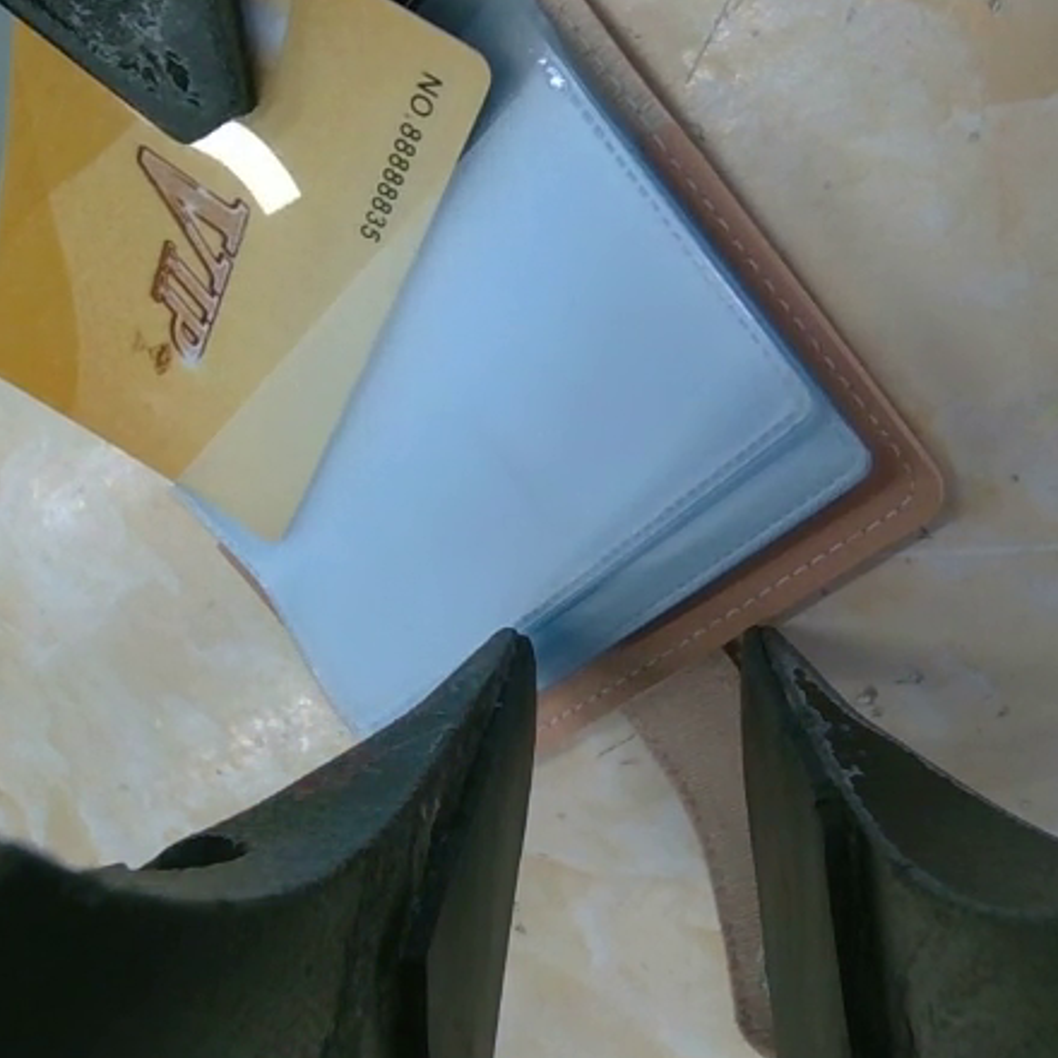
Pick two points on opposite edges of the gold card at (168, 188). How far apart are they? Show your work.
Actual span ≈ 5.5 cm
Edge pixels: (9, 112), (396, 296)
Span in the image = √((396 - 9)² + (296 - 112)²) = 429 px
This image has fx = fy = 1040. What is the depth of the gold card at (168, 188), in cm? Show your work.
Distance = focal length · actual span / span in the image = 1040 · 5.5 / 429 = 13.3 cm
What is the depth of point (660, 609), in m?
0.147
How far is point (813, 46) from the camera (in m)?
0.118
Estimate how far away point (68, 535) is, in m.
0.186
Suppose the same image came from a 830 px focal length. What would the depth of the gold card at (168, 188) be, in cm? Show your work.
Distance = focal length · actual span / span in the image = 830 · 5.5 / 429 = 10.6 cm
